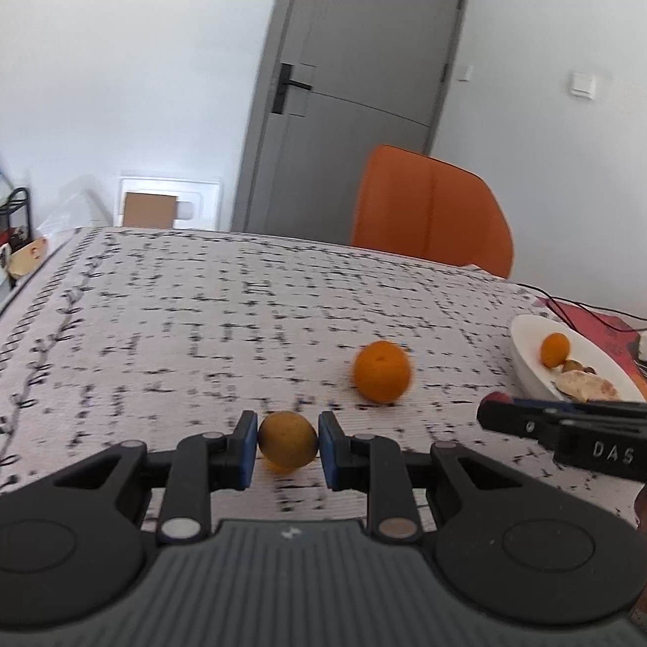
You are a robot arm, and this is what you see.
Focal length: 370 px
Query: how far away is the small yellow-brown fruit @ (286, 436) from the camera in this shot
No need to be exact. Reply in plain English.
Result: The small yellow-brown fruit @ (286, 436) has a depth from the camera of 5 inches.
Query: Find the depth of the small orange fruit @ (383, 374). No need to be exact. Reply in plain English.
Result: The distance between the lens and the small orange fruit @ (383, 374) is 9 inches.
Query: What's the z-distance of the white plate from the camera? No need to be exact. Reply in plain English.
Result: The white plate is at a depth of 14 inches.
